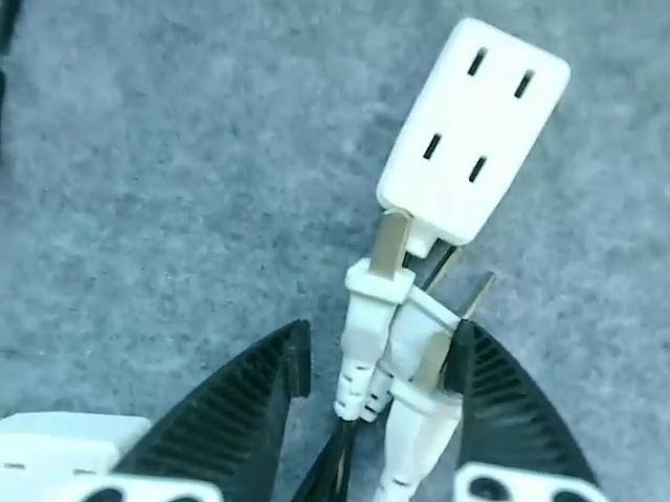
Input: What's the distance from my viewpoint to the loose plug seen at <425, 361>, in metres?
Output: About 0.118 metres from the camera.
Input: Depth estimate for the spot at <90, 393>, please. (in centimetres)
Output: 14.7 centimetres.
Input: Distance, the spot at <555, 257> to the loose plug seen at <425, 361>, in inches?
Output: It's about 1.8 inches.
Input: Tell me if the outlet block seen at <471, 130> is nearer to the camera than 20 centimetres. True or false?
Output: true
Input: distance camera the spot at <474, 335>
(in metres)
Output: About 0.116 metres.
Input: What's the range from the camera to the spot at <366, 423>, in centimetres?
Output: The depth is 13.5 centimetres.
